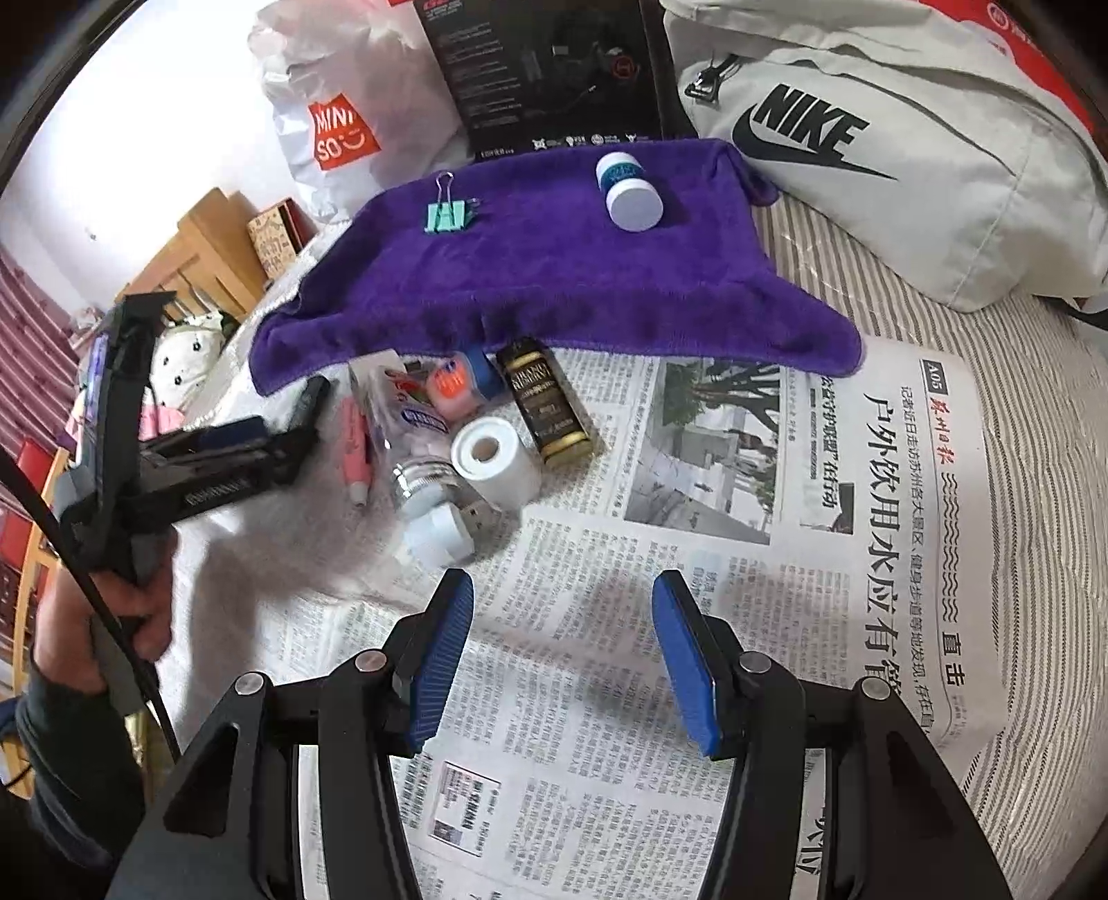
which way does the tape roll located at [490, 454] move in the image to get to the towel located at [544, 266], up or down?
up

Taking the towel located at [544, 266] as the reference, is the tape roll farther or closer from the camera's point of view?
closer

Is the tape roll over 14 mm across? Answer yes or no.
Yes

